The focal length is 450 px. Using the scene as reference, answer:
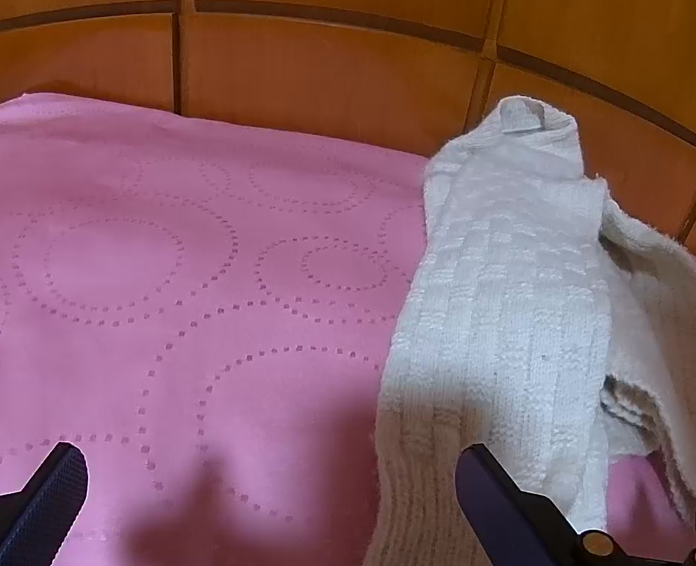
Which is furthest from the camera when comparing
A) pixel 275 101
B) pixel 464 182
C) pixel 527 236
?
pixel 275 101

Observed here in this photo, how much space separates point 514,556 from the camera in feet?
0.250

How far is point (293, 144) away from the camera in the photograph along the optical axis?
52.5cm

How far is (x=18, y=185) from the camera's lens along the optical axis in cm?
35.4

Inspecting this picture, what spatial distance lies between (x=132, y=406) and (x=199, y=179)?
266 millimetres

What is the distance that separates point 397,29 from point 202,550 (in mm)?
556

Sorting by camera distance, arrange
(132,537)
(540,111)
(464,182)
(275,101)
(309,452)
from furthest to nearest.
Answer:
(275,101) > (540,111) > (464,182) > (309,452) > (132,537)

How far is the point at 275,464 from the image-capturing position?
0.584 feet

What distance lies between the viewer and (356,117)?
583mm

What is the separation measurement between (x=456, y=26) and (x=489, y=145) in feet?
0.568

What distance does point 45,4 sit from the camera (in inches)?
18.54

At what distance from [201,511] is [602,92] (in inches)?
24.79

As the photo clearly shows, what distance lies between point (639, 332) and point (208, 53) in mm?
574

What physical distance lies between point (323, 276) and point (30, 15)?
0.640 metres

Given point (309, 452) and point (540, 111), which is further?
point (540, 111)

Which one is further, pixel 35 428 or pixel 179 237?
pixel 179 237

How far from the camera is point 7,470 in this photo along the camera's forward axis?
0.142m

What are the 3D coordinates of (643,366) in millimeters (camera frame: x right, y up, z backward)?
(148, -36, -188)

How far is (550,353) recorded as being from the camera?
0.627 ft

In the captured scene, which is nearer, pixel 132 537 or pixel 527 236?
pixel 132 537

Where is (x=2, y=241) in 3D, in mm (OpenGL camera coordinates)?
(-247, 36, -262)

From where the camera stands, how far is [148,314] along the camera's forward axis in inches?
9.11

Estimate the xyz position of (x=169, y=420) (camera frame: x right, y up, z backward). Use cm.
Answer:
(-7.7, -6.0, -18.2)
